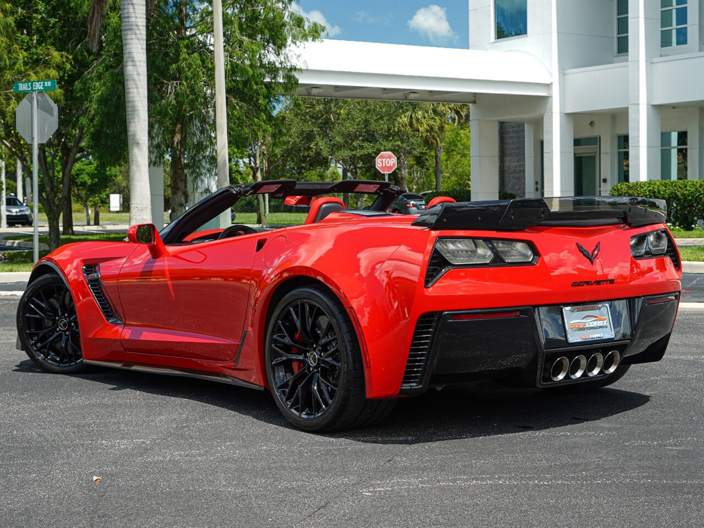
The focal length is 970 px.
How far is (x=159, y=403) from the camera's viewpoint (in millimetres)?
6055

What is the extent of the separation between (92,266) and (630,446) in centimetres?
384

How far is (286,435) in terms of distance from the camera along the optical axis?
5156mm

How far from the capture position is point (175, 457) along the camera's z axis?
476 centimetres

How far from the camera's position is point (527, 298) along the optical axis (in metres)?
4.77

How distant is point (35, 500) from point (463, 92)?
30445mm

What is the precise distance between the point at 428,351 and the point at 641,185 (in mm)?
25316

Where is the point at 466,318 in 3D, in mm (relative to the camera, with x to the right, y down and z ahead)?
(546, 259, 4652)

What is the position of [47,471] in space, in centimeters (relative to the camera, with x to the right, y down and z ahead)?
(-143, 97, 456)

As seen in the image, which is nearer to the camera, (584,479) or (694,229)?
(584,479)

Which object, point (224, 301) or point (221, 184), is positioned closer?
point (224, 301)

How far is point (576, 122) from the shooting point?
37.7 metres

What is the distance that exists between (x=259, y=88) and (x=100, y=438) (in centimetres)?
1670

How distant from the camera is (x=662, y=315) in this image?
5395 mm

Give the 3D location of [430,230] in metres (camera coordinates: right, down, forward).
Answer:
(0.38, -0.16, 4.71)

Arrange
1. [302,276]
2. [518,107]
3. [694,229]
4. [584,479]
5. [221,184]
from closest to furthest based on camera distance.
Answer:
[584,479] < [302,276] < [221,184] < [694,229] < [518,107]

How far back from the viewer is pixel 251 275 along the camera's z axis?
5457mm

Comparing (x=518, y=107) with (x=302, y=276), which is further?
(x=518, y=107)

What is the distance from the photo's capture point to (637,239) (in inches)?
210

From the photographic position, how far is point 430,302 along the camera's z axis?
4.61 m

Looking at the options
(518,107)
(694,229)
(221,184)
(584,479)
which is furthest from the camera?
(518,107)

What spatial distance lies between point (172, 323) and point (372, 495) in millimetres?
2420

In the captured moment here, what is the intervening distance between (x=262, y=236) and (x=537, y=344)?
1684mm
